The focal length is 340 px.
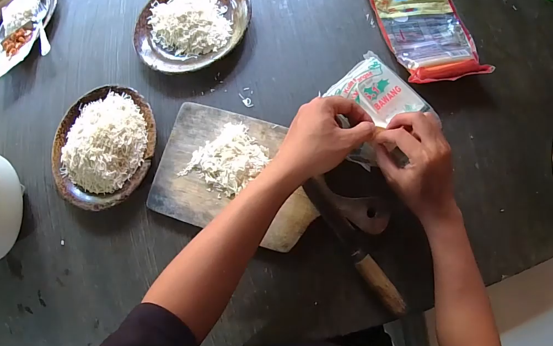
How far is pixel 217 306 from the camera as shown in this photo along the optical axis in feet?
1.080

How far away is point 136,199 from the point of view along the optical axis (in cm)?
45.1

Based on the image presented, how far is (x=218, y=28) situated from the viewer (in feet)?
1.550

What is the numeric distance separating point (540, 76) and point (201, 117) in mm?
590

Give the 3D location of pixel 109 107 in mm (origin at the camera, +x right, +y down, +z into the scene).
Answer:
(-248, -102, 454)

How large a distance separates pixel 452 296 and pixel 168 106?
461mm

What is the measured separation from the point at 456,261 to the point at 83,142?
0.511 metres

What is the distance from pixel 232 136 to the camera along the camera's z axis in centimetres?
44.7

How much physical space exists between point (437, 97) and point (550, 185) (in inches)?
9.96

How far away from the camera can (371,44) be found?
0.484 metres

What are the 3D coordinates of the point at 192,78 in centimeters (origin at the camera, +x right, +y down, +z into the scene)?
(-12.6, -14.1, 48.1)

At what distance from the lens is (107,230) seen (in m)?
0.454

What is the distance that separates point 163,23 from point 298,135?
0.308 meters

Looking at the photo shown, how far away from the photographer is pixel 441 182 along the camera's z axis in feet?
1.152

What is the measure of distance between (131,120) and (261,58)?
0.208 m

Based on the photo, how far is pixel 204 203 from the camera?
440 mm

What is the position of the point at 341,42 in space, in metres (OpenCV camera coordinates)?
(0.096, -0.201, 0.484)

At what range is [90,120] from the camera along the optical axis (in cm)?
44.6
